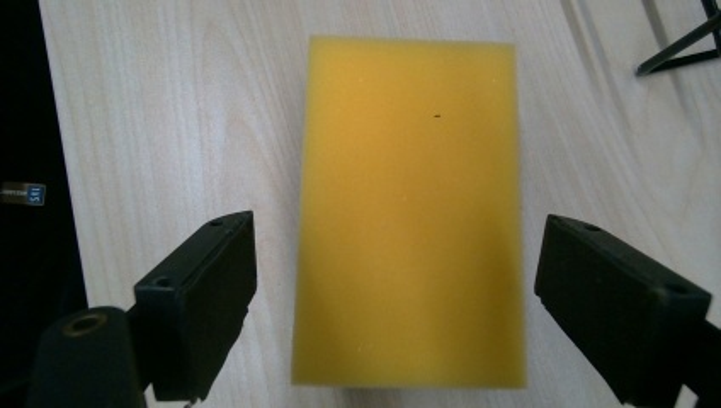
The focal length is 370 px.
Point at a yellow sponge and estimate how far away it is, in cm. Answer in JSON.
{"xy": [408, 308], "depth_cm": 11.0}
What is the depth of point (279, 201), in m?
0.148
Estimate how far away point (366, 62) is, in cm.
12.0
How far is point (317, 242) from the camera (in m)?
0.112
